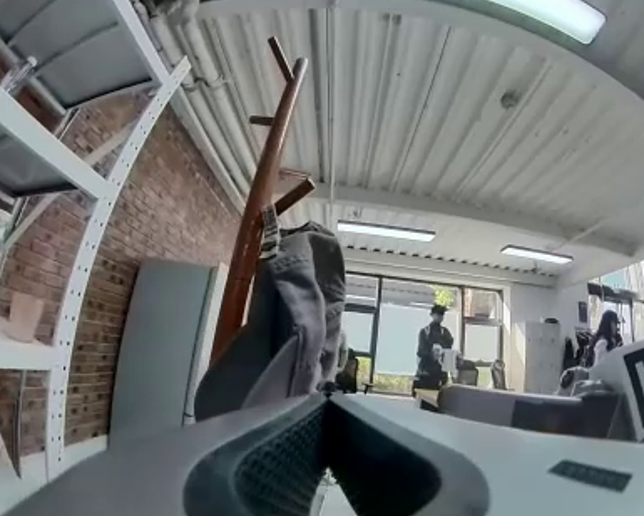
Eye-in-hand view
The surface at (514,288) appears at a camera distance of 4.20 m.
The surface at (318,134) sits 2.18 m from the camera.
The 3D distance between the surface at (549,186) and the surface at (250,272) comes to 3.16 m.
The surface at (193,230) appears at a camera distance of 2.03 m.
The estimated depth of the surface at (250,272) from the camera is 0.31 m.
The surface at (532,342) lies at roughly 3.58 m from the camera.
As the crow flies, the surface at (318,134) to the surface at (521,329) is 4.65 m.
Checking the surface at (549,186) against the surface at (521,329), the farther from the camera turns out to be the surface at (521,329).
